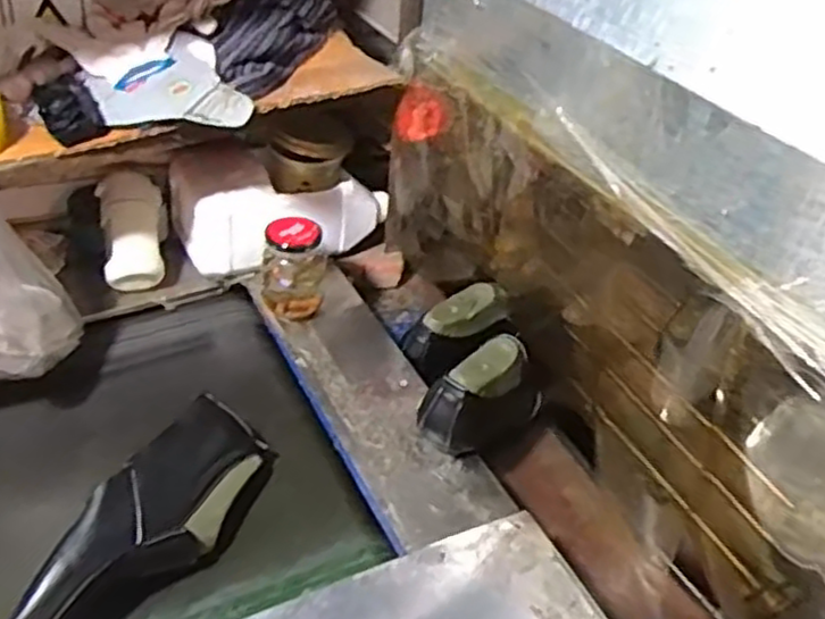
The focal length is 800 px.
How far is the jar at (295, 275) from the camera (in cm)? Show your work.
Opposite edges: (300, 216), (291, 321)
Actual size ≈ 13.4 cm
Size in pixels = √((300 - 291)² + (321 - 216)²) = 105 px
Depth = focal length × actual size / size in pixels = 800 × 13.4 / 105 = 102.1 cm
